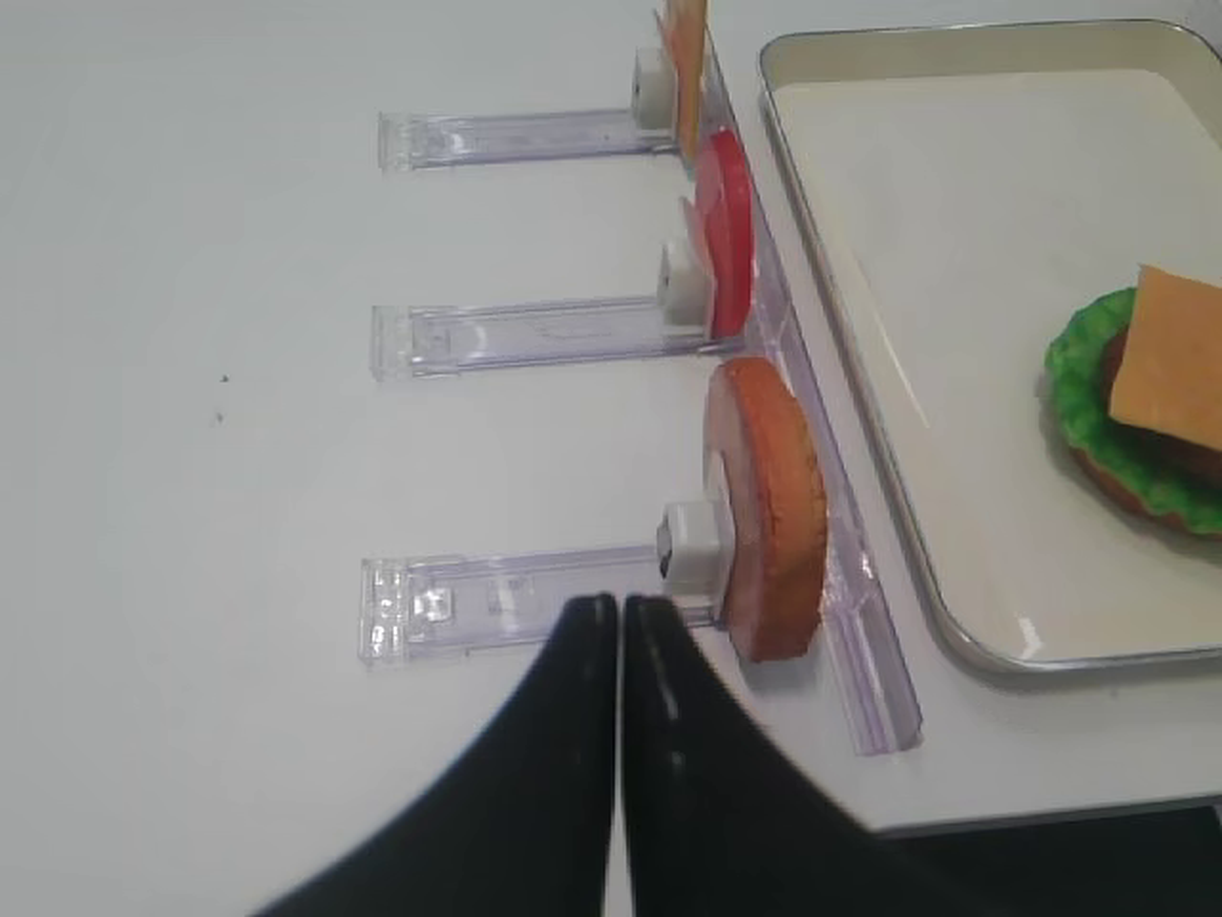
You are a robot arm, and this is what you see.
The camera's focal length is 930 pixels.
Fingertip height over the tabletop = 199 mm
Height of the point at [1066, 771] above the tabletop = 0 mm
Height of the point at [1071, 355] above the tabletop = 20 mm
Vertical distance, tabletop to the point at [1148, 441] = 27 mm
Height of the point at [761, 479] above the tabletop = 93 mm
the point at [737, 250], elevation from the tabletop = 62 mm
